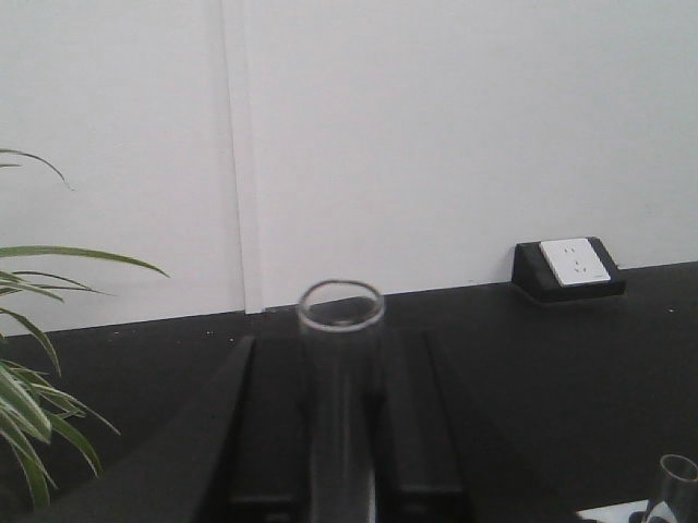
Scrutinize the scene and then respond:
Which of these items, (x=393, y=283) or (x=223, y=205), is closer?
(x=223, y=205)

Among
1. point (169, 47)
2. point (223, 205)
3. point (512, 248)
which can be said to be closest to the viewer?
point (169, 47)

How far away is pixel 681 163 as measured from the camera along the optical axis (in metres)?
0.91

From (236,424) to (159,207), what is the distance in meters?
0.70

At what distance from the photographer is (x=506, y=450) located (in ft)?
0.27

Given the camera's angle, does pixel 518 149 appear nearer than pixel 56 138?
No

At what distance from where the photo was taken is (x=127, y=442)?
1.804ft

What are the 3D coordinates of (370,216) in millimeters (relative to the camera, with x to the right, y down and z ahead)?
(51, -34, 820)

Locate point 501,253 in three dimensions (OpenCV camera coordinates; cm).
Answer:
(27.1, 2.4, 89.5)

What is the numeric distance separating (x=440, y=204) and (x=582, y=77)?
28.5 centimetres

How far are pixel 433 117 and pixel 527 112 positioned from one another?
0.494 ft

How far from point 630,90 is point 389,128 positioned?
393 millimetres

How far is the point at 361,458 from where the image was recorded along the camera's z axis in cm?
9.8

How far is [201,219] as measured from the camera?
0.76m

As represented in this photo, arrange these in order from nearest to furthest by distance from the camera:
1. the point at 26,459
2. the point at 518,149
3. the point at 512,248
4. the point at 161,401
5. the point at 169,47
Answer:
the point at 26,459, the point at 161,401, the point at 169,47, the point at 518,149, the point at 512,248

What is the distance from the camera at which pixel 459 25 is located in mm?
755

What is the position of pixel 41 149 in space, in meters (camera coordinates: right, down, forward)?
(-0.373, -0.113, 0.687)

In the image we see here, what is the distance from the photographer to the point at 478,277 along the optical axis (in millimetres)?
900

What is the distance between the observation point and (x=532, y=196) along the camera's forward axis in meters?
0.87

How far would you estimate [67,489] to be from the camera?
0.50 metres

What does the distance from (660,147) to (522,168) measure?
0.24 meters

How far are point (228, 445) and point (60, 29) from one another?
0.71 metres

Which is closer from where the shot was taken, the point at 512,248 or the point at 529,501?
the point at 529,501
